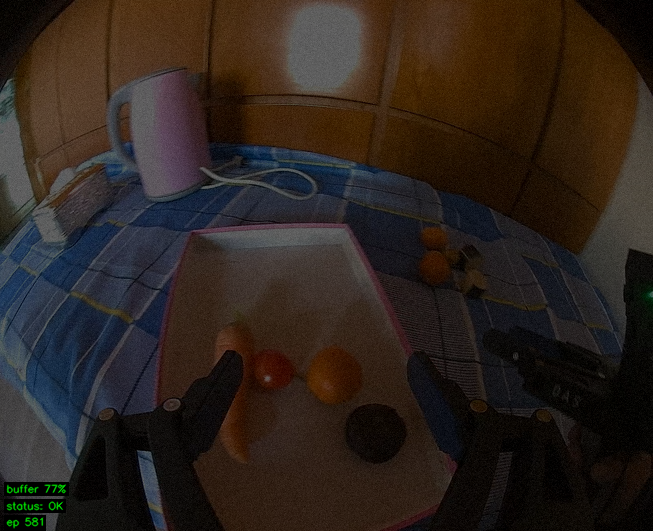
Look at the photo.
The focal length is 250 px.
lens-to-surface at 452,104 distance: 35.9 centimeters
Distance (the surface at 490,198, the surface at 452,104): 24.4 centimeters
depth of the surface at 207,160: 39.4 centimeters
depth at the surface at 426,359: 10.2 centimeters
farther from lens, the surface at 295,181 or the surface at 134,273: The surface at 295,181
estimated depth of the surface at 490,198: 48.4 centimeters
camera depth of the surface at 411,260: 32.0 centimeters
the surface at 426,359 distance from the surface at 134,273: 31.3 centimeters
